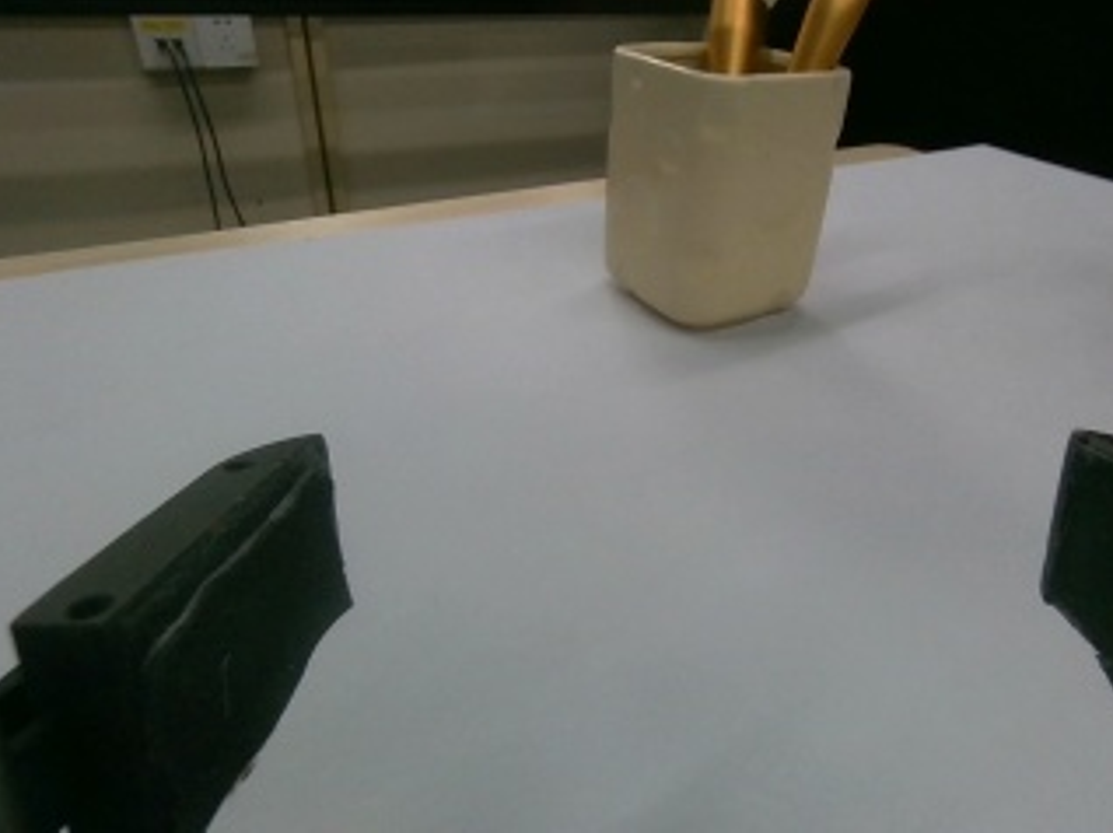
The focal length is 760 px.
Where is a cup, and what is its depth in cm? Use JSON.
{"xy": [722, 180], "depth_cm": 29.8}
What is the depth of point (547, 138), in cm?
166.7
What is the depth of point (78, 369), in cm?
28.8
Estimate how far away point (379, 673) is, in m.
0.181
